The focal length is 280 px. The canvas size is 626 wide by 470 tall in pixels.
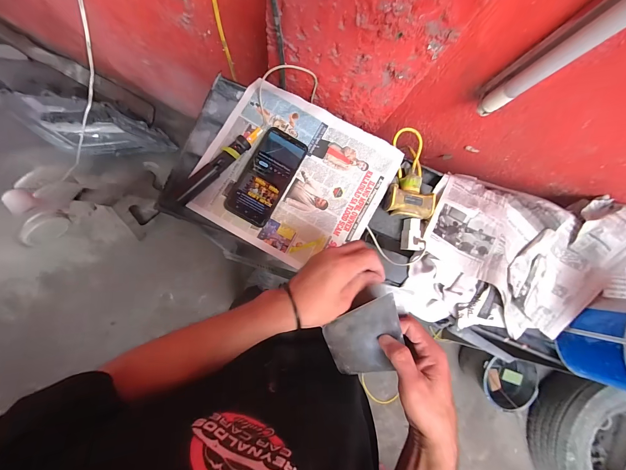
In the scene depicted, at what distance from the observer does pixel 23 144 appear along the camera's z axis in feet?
3.969

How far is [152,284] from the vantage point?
133.8cm

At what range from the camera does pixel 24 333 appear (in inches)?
48.41

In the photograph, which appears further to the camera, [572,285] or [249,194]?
[572,285]

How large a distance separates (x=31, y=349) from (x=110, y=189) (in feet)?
2.841

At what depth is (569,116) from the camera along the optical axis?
0.441 meters

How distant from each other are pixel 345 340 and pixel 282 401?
0.143 m

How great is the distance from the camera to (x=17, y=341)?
122.8 cm

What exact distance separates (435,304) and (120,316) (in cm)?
138.9

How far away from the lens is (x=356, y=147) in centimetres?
52.9

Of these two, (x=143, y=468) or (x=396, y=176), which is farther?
(x=396, y=176)

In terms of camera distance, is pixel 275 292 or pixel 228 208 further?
pixel 228 208

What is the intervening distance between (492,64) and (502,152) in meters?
0.233

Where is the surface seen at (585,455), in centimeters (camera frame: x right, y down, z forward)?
(113.2, 91.4, 116.5)

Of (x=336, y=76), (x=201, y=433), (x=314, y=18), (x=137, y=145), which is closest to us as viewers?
(x=201, y=433)

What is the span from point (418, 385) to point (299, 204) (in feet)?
1.104

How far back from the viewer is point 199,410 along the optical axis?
35.8cm

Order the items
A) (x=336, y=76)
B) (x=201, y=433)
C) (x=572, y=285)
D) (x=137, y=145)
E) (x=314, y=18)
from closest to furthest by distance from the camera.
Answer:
(x=201, y=433)
(x=314, y=18)
(x=336, y=76)
(x=572, y=285)
(x=137, y=145)

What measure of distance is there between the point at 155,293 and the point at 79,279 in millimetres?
344

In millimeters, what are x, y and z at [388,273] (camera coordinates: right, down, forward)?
(147, 76, 549)

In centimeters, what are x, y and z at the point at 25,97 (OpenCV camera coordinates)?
(-114.0, -54.4, 111.1)

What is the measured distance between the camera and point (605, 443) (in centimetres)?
134.2

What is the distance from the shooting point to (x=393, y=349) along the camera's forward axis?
13.46 inches
